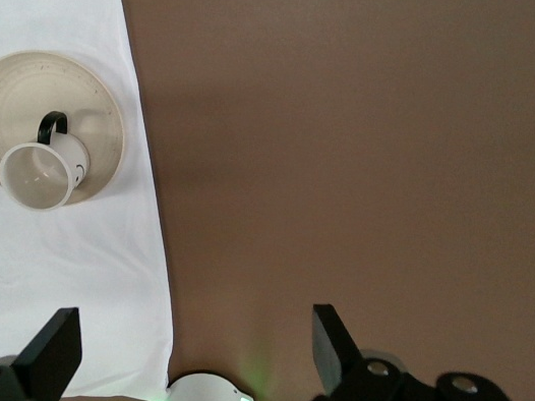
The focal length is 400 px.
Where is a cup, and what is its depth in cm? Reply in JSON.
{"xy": [41, 172], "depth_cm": 58.5}
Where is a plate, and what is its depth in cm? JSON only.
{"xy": [24, 86], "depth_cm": 56.1}
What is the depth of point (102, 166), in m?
0.590
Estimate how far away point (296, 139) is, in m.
0.579
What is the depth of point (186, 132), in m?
0.582
